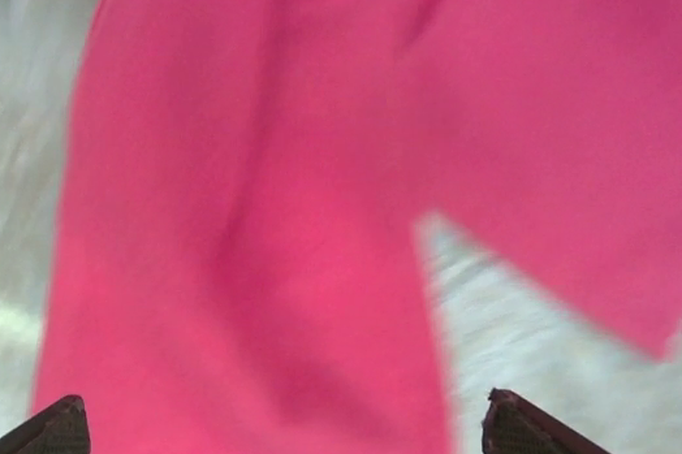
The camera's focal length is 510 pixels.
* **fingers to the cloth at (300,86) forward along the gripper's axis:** 16.3 cm.
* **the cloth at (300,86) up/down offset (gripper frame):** Up 3.3 cm.
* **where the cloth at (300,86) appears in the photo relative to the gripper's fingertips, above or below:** Above.
